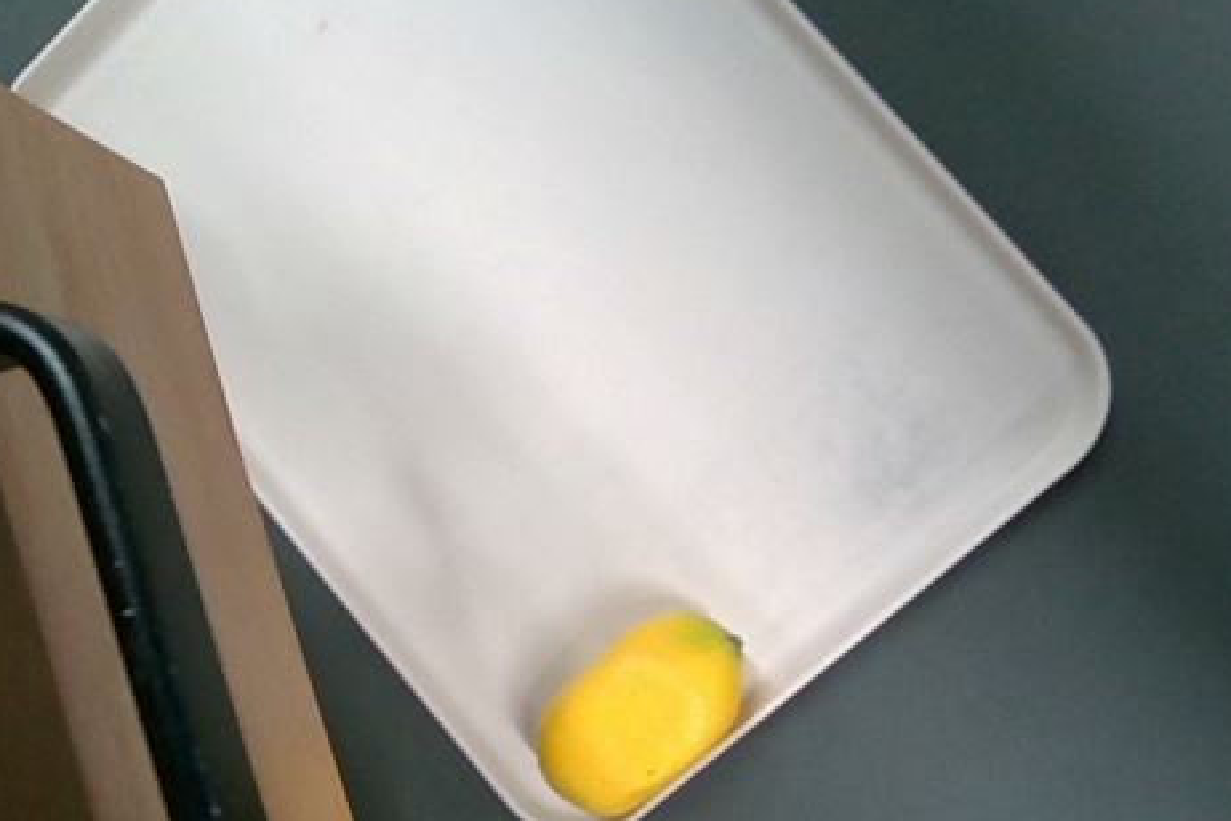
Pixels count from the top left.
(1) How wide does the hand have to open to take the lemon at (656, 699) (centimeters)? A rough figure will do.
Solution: ~5 cm
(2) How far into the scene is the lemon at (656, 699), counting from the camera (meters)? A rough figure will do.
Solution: ~0.34 m
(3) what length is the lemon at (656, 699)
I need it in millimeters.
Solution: ~82 mm
